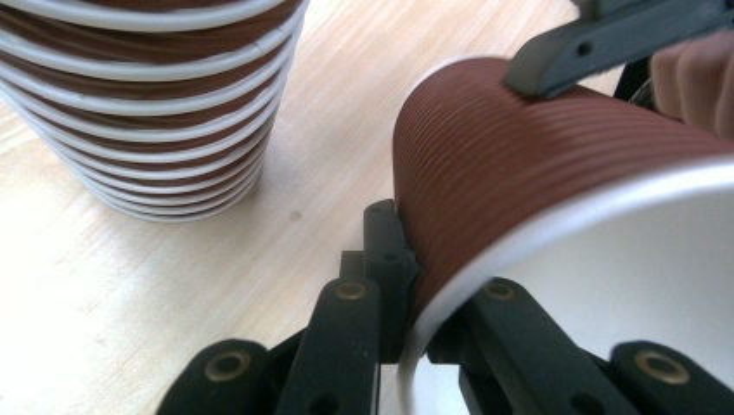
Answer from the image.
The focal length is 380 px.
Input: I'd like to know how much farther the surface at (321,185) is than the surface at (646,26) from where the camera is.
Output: 13.2 cm
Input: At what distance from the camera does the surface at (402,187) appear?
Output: 11.3 cm
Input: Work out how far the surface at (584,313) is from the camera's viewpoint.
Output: 13.4 cm
